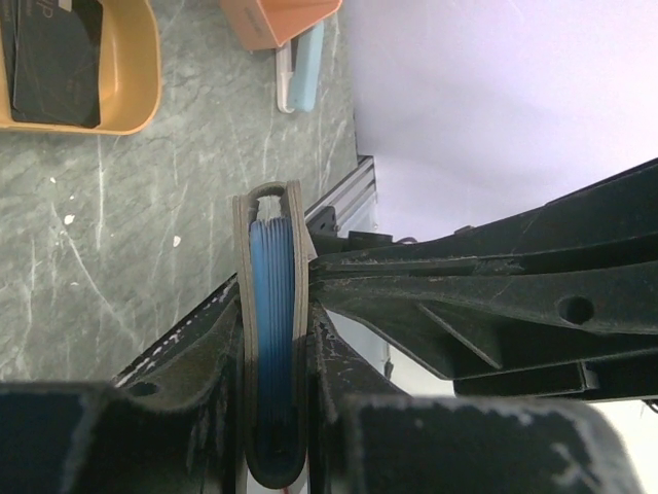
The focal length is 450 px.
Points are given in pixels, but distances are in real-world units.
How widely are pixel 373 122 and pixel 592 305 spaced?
69.3 cm

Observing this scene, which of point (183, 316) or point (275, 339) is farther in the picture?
point (183, 316)

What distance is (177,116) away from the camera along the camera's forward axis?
38.0 cm

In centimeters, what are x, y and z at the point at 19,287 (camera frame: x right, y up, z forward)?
(-20.0, -2.6, 27.2)

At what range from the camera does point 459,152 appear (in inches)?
29.51

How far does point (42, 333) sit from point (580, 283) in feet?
1.034

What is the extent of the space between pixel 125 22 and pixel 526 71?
1.844 feet

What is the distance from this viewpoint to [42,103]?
0.867 ft

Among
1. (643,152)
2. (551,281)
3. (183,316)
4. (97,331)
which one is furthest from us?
(643,152)

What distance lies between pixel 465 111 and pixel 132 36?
1.792ft

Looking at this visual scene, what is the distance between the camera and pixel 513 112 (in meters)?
0.688

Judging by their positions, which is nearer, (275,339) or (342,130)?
(275,339)

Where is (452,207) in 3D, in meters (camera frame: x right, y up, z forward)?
(0.218, 0.070, 0.799)

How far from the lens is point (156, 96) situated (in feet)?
0.996

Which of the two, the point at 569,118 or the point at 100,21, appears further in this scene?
the point at 569,118

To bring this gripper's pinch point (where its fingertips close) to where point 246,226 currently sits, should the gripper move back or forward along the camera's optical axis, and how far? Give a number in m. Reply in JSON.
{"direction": "back", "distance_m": 0.039}

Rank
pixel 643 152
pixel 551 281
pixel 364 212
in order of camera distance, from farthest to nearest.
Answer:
pixel 364 212, pixel 643 152, pixel 551 281

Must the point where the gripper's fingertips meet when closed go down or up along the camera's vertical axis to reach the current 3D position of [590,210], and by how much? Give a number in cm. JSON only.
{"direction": "up", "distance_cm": 3.0}

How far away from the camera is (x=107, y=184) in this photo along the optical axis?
1.062ft

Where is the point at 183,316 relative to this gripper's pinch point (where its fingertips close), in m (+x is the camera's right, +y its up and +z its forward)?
(-0.124, -0.048, 0.267)

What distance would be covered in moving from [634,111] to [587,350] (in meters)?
0.627

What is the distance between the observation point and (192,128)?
0.397 metres

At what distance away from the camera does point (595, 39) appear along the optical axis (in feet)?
1.990

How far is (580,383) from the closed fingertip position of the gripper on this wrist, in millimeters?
102

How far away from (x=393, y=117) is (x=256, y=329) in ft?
2.336

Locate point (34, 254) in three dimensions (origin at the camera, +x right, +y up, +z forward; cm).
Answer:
(-19.4, -0.5, 27.9)

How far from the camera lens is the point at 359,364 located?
89mm
